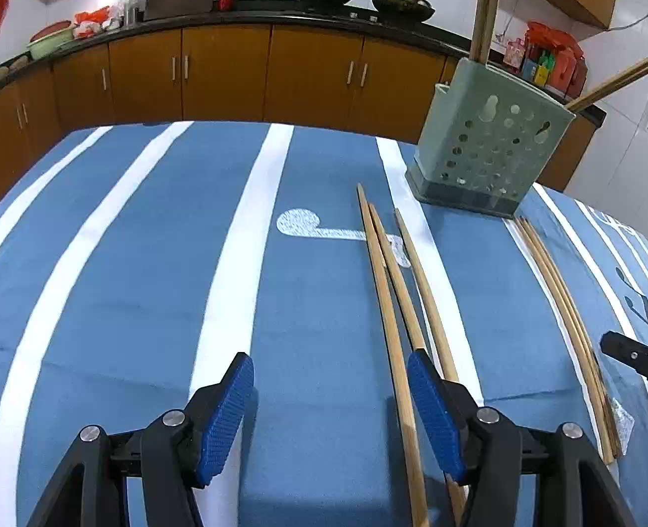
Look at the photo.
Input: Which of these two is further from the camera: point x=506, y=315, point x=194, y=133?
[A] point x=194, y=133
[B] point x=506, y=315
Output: A
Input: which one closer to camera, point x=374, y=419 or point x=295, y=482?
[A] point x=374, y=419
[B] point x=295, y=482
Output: B
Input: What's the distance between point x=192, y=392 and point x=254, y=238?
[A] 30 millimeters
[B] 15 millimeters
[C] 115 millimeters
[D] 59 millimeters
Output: C
